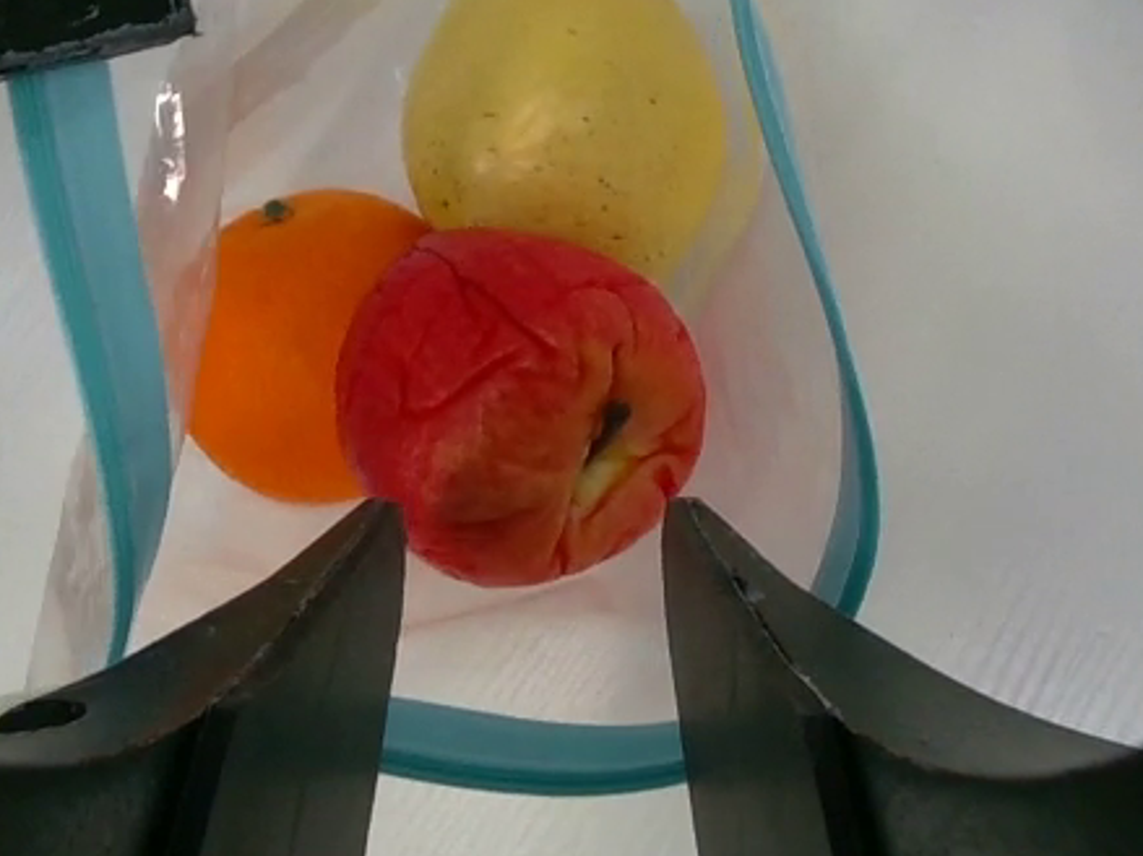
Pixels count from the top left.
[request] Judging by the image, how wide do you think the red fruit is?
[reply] My estimate is 0.067 metres.
